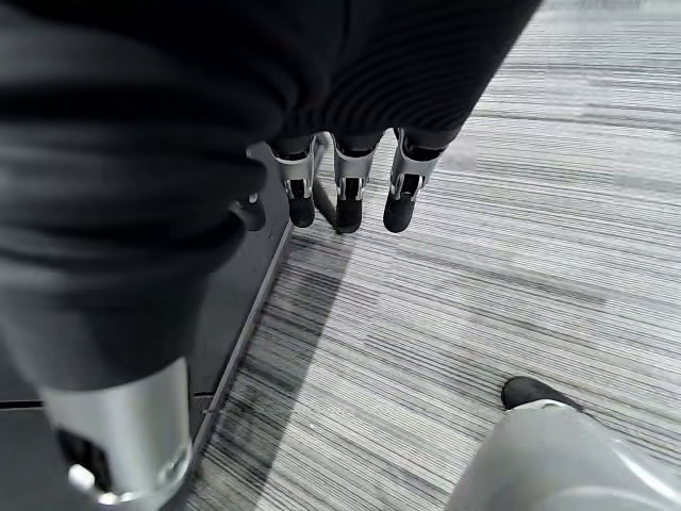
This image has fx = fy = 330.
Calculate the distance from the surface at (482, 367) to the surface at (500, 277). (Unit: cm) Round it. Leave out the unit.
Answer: 15
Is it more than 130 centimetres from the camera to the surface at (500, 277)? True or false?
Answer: False
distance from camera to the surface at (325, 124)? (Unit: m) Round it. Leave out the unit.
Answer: 0.09
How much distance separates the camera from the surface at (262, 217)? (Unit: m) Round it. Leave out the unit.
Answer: 0.16
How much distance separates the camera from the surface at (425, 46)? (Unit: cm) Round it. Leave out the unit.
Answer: 7
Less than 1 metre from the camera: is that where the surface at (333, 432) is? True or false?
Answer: True
